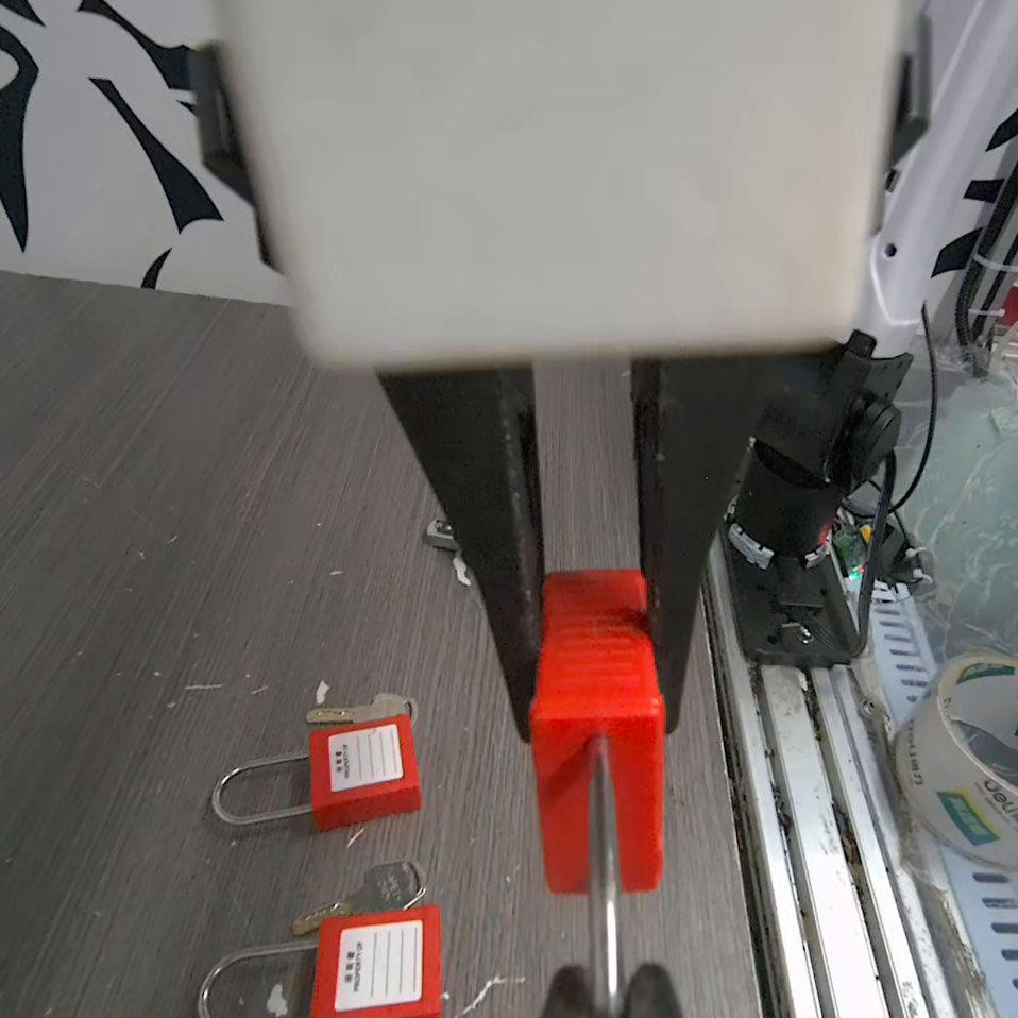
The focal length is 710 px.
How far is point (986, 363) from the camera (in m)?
0.69
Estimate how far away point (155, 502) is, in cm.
43.9
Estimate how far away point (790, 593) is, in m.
0.44
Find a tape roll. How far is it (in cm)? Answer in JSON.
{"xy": [1000, 706], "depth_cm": 38.2}
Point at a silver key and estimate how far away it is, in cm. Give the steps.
Position in the image: (391, 706)
Opposite edges: (308, 713), (414, 704)
Size in the image = sqrt((414 - 308)**2 + (713 - 704)**2) = 106 px
Physical size ~ 5.2 cm
Depth = focal length * physical size / size in the image = 710 * 5.2 / 106 = 34.8 cm
